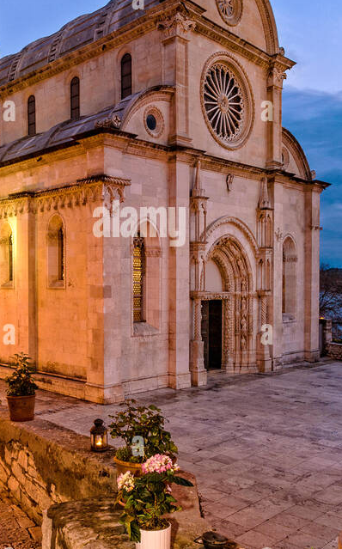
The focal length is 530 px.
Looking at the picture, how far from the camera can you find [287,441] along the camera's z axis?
10.8m

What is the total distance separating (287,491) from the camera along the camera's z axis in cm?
820

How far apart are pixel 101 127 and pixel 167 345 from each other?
21.3 feet

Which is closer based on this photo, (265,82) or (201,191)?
(201,191)

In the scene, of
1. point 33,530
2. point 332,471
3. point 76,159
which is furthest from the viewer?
point 76,159

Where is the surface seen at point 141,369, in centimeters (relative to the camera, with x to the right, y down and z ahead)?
(-86, 259, 1462)

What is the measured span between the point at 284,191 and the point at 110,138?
9.88m

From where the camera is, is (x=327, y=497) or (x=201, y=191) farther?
(x=201, y=191)

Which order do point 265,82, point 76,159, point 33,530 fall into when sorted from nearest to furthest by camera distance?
point 33,530, point 76,159, point 265,82

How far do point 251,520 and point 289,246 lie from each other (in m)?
15.8

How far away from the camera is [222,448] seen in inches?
400

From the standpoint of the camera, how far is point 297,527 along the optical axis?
23.0ft

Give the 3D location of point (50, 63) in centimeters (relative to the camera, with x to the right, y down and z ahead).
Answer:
(-454, -792, 1919)

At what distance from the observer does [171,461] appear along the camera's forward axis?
161 inches

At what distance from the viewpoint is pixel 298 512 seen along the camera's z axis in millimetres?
7489

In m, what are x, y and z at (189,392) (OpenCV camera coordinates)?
(0.49, 3.34, 15.21)

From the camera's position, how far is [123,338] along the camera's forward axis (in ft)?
46.2

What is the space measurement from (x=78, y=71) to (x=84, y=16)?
2967mm

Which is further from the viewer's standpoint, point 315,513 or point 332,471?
point 332,471

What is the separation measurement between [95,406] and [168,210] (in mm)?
5987

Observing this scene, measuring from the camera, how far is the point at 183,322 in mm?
15500

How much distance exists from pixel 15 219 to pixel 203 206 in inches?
233

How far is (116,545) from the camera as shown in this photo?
12.7 feet
